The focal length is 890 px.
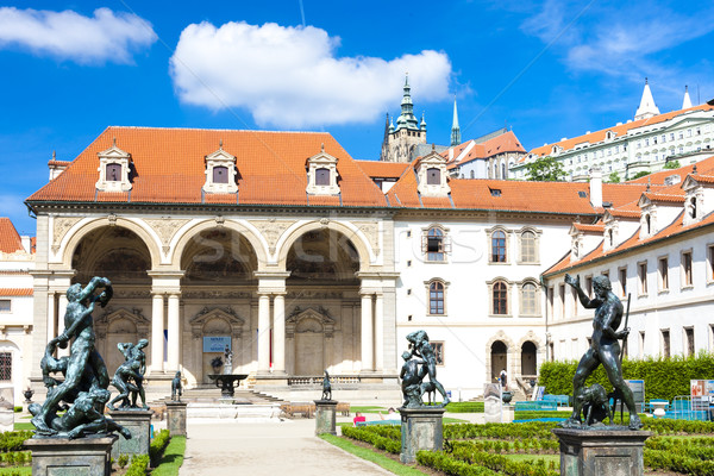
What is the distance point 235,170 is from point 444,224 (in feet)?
41.2

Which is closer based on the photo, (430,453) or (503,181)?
(430,453)

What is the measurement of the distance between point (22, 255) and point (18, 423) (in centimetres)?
2256

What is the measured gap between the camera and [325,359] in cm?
5544

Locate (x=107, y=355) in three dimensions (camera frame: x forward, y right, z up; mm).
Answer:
(53562, -14949, -7028)

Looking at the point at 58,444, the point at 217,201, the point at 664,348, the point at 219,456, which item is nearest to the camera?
the point at 58,444

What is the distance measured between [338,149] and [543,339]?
17.1 meters

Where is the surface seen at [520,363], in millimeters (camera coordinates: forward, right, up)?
(52500, 9616, -7378)

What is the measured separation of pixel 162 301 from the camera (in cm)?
4878

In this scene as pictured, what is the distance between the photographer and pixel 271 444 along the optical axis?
78.0ft

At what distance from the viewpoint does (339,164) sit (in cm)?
5391

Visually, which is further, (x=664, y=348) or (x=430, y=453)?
(x=664, y=348)

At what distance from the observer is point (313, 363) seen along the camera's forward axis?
55438 millimetres

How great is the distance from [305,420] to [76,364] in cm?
2296

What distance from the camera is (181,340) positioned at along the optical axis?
54.6 metres

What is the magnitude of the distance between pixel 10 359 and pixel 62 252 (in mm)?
8616

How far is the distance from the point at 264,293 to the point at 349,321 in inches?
336

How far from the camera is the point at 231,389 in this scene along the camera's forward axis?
41156 millimetres

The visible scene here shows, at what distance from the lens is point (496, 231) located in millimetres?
52938

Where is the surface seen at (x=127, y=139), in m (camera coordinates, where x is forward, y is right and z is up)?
(53.62, -13.75, 5.89)

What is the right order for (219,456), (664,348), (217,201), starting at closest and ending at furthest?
1. (219,456)
2. (664,348)
3. (217,201)

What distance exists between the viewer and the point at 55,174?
55125 millimetres

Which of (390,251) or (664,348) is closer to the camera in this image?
(664,348)
